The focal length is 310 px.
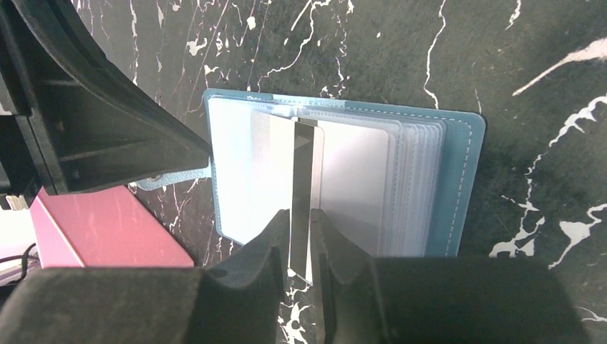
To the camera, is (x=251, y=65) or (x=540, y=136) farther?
(x=251, y=65)

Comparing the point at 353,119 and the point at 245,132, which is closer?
the point at 353,119

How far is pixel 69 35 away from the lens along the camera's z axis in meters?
0.14

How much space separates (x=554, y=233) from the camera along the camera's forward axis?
0.11 metres

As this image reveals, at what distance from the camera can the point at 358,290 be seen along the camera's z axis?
42 mm

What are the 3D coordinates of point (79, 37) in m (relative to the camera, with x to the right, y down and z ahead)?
(-0.109, -0.067, 0.149)

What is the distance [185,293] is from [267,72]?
6.03 inches

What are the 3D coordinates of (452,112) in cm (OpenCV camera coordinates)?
(5.6, -2.3, 11.6)

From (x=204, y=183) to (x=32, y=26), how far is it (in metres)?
0.14

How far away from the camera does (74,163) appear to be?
0.528 feet

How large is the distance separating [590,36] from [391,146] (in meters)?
0.07

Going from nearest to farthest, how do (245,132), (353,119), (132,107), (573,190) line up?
(573,190), (353,119), (132,107), (245,132)

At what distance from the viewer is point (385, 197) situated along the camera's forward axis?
5.06 inches

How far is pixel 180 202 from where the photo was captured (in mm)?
266

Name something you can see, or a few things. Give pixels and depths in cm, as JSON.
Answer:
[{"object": "pale card", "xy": [306, 165], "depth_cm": 15.0}]

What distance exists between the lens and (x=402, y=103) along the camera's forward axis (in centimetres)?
12.9

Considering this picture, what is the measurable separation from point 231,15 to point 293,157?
0.297 feet

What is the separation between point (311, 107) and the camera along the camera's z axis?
154mm
